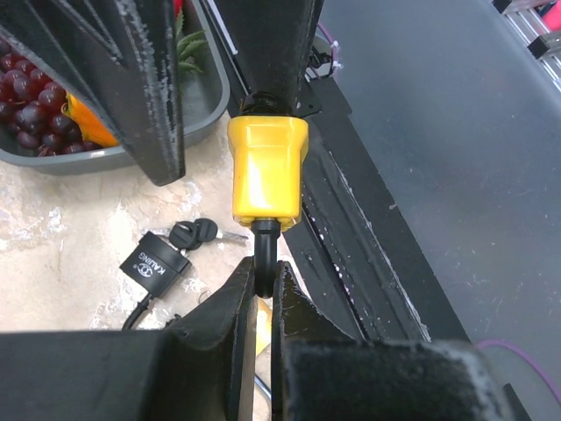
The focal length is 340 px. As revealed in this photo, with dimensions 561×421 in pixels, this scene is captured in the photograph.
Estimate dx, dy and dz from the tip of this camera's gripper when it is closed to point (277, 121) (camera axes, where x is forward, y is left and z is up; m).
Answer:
(-0.034, -0.005, 0.055)

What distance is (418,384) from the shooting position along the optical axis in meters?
0.03

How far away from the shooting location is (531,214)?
0.47 meters

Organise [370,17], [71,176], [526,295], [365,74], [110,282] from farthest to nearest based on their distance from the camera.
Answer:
[370,17] → [365,74] → [526,295] → [71,176] → [110,282]

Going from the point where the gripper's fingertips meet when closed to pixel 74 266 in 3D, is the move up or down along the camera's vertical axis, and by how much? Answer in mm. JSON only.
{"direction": "down", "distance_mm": 30}

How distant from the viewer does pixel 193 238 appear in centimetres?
36.3

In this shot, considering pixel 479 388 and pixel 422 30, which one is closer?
pixel 479 388

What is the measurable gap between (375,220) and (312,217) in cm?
7.9

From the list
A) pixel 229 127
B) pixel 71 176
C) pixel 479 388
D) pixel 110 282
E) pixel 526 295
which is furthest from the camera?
pixel 526 295

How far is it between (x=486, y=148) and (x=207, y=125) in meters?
0.40

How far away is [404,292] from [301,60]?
335 millimetres

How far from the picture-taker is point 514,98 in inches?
21.60

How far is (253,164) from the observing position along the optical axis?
0.11 meters

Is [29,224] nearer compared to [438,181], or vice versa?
[29,224]

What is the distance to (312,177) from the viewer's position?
0.43 meters

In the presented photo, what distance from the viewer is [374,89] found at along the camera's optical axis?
50.0 cm

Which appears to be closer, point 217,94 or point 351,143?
point 217,94

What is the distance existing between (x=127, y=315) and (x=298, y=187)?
0.30 m

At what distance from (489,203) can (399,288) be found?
0.621 feet

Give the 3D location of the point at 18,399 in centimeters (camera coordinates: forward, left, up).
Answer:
(3.0, 2.3, -1.6)

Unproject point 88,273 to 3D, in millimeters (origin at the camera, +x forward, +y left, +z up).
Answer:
(351, 205, -62)

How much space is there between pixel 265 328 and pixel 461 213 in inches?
11.69

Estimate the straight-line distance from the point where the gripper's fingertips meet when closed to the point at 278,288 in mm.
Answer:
38

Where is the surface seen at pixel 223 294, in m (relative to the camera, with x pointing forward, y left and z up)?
(0.104, 0.019, -0.025)

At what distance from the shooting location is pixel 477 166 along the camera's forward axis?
0.48 meters

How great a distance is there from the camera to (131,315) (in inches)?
13.02

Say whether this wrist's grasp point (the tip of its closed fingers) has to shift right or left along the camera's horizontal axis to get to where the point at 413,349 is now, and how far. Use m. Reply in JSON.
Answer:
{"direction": "right", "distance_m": 0.021}
